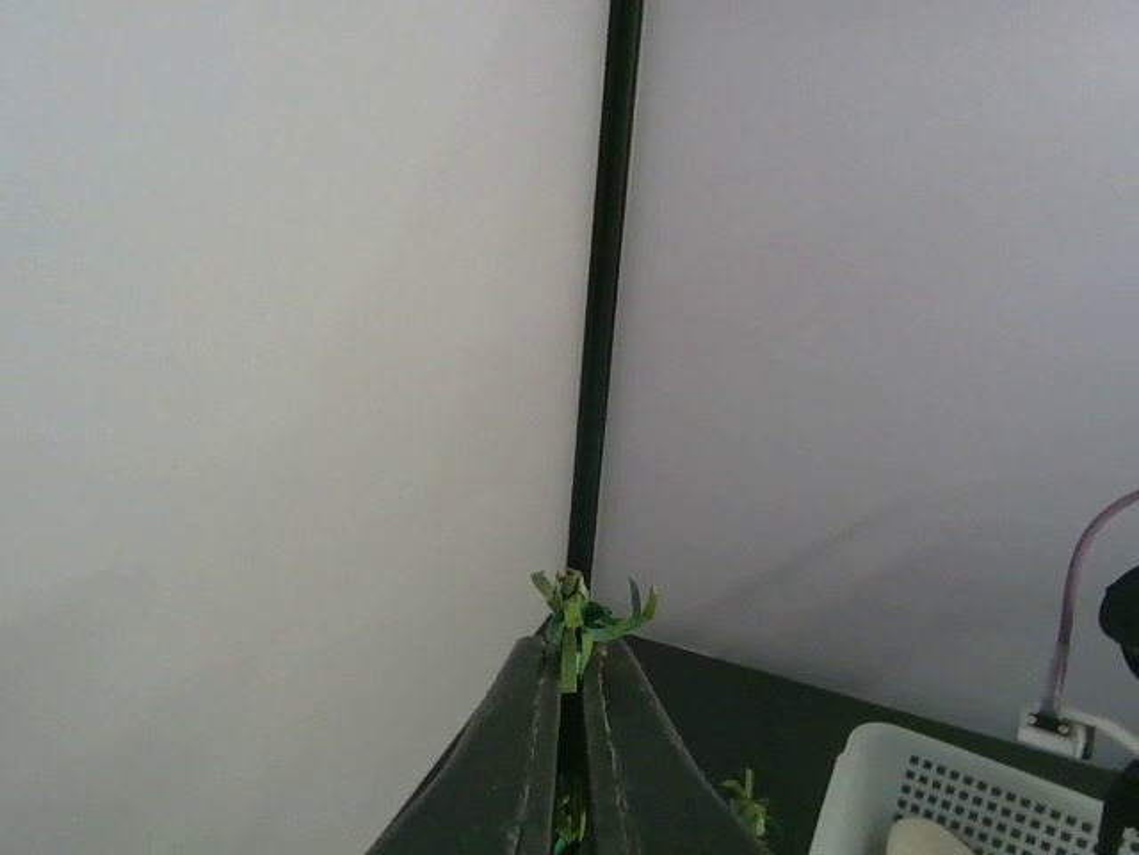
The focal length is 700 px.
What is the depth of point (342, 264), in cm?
40.1
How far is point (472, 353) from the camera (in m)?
0.571
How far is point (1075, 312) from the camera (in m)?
0.664
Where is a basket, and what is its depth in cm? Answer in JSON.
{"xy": [896, 773], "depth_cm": 60.2}
